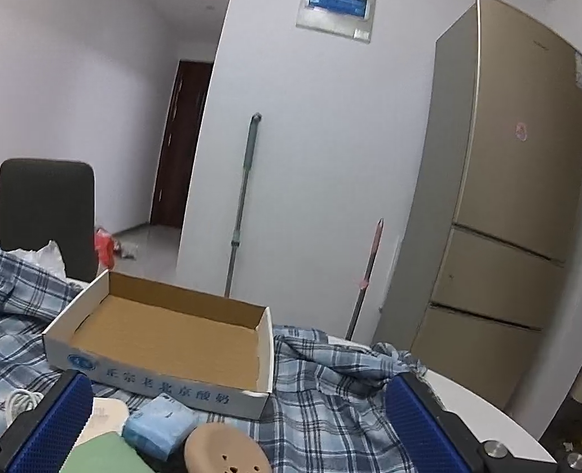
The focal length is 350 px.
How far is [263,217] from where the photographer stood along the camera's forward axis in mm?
1463

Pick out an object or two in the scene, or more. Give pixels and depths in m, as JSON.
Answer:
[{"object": "blue soft pack", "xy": [159, 426], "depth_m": 0.217}, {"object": "tan round cushion", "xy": [229, 469], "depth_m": 0.207}]

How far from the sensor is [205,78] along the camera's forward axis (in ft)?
12.609

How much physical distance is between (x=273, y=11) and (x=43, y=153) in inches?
68.70

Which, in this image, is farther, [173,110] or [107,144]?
[173,110]

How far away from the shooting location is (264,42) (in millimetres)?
1344

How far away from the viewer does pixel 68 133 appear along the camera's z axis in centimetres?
211.3

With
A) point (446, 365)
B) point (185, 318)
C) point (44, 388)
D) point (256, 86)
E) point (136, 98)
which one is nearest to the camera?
point (44, 388)

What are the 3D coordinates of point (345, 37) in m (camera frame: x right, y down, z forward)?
(0.269, -0.872, 1.332)

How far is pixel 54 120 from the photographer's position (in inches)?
74.91

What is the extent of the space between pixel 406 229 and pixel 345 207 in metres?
0.282

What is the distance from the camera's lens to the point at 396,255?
1476 millimetres

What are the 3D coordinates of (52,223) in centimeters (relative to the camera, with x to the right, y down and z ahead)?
(-78.0, -6.2, 95.3)

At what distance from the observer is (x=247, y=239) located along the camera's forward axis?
4.847 ft

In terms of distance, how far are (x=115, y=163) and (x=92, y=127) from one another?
0.592m

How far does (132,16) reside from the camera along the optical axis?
2.463m

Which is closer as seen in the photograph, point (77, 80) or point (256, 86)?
point (256, 86)

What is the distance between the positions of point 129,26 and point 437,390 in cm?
336.9
